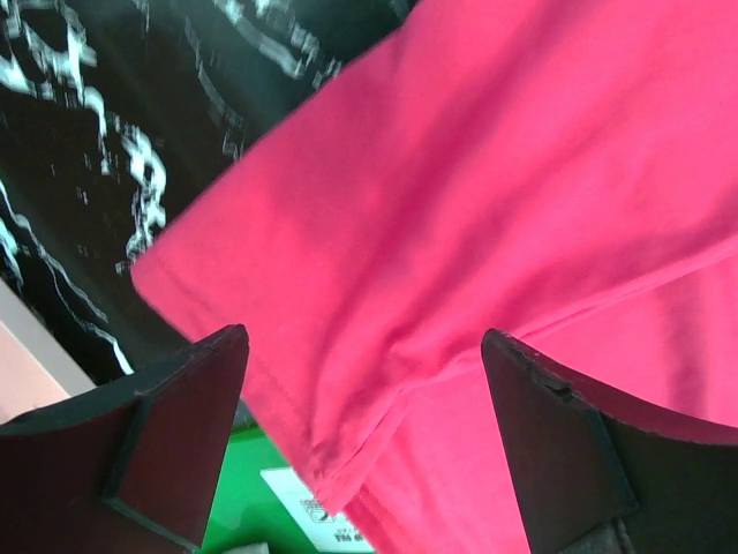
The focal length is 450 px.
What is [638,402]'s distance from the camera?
0.286 ft

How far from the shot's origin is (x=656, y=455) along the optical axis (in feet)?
0.20

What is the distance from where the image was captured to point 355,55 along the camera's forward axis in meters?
0.16

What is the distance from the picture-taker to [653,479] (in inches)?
2.43

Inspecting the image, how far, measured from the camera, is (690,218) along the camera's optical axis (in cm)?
15.9

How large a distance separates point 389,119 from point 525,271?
81 mm

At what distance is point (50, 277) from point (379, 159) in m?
0.20

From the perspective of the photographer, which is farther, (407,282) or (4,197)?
(4,197)

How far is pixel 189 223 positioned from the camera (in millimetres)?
208

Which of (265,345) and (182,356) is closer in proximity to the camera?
(182,356)

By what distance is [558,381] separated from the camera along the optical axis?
0.10m

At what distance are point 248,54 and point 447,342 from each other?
5.68 inches

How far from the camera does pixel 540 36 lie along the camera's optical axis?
0.15m

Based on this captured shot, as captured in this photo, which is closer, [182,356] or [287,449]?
[182,356]

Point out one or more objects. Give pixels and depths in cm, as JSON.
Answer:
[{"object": "white label", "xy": [303, 503], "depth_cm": 26.1}]

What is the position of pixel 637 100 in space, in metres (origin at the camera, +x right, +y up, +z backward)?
(0.089, 0.060, -0.149)

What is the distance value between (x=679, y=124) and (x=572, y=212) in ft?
0.14

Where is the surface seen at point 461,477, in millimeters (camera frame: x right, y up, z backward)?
(49, -104, -238)
